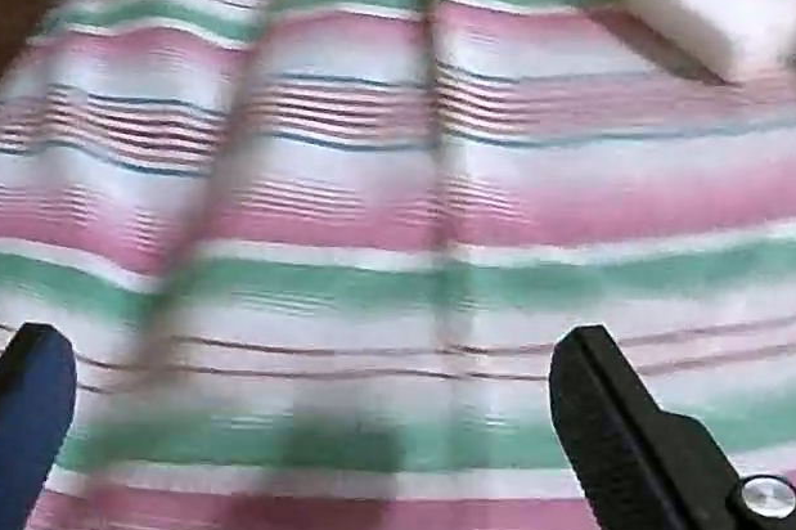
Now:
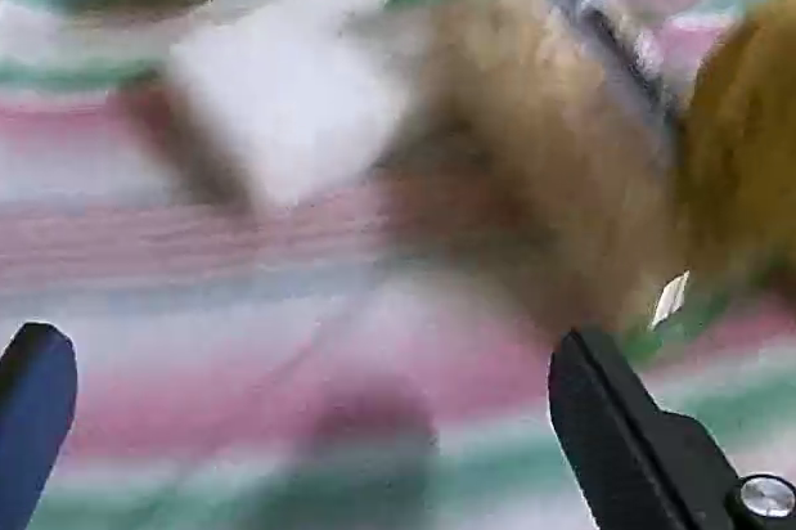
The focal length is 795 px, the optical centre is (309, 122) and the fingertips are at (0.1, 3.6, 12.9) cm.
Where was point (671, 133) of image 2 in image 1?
out of view
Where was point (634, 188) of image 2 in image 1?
out of view
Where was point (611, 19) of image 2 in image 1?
out of view
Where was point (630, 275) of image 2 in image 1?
out of view
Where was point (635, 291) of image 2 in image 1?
out of view
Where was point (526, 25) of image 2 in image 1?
out of view
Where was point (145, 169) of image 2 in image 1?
[626, 55]
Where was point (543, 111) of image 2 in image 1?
out of view
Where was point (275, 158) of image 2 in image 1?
[741, 43]
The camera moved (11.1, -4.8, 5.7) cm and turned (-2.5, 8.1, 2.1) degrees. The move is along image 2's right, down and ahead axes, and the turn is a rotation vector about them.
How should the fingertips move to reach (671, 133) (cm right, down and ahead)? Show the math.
In image 1: out of view, so can't triangulate
Depth ≈ 16.0 cm
Right of the camera ≈ 7.9 cm
Down from the camera ≈ 0.2 cm
From the fingertips = (right, down, depth) - fingertips = (7.9, 0.2, 16.0) - (0.1, 3.6, 12.9) = (7.8, -3.4, 3.1) cm
If I closed now, would that point be between the fingertips? no
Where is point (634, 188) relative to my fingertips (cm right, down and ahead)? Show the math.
In image 1: out of view, so can't triangulate
Depth ≈ 15.3 cm
Right of the camera ≈ 6.7 cm
Down from the camera ≈ 1.3 cm
From the fingertips = (right, down, depth) - fingertips = (6.7, 1.3, 15.3) - (0.1, 3.6, 12.9) = (6.6, -2.3, 2.4) cm
If I closed now, would that point be between the fingertips? no
